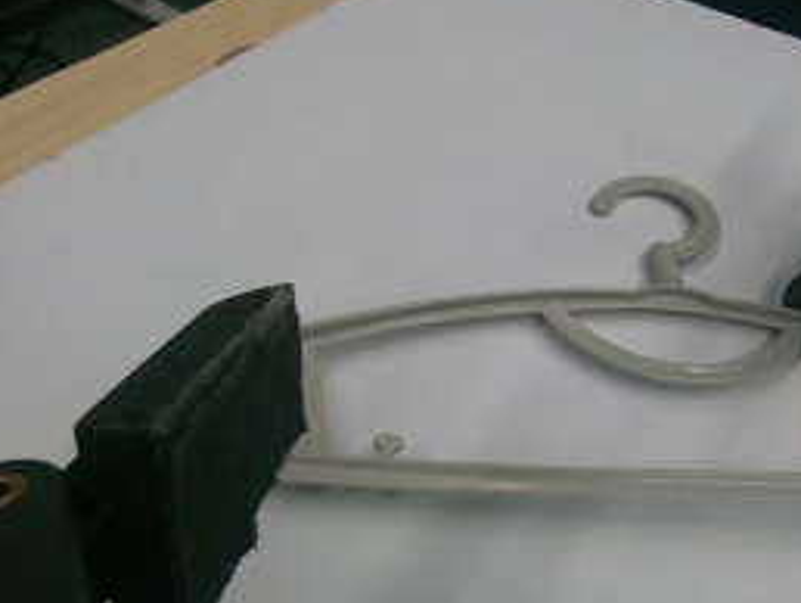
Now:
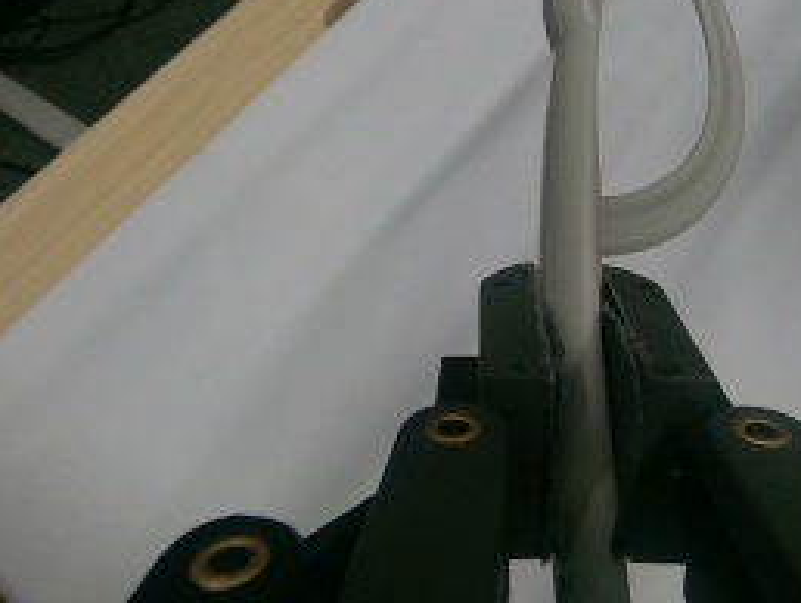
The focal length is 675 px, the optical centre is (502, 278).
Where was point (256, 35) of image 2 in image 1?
[140, 70]
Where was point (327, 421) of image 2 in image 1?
hidden
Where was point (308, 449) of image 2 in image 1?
hidden
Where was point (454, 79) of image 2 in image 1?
[346, 120]
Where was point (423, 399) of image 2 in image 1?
hidden
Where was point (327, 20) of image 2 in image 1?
[220, 65]
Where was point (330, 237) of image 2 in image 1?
[191, 249]
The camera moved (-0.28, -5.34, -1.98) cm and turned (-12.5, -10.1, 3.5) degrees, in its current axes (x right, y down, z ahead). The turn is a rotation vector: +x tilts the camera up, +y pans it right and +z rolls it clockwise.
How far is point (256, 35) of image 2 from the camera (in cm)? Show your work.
In image 1: (140, 70)
Lens distortion: small
Without the rotation = (140, 70) rotated by (12.5, 10.1, -3.5) degrees = (241, -61)
Shift in y = -61 - 35 = -96 px
Pixels from centre = -61 - 278 = -339 px
Depth = (focal length · move down - pixels from centre · move ahead) / shift = (675 · (-5.34) - (-339) · (-1.98)) / (-96) = (-3604.5 - 671.22) / (-96) = -4275.72 / (-96) = 44.5 cm
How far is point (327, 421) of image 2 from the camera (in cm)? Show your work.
In image 1: hidden, so can't triangulate
Depth by eye ≈ 28.4 cm
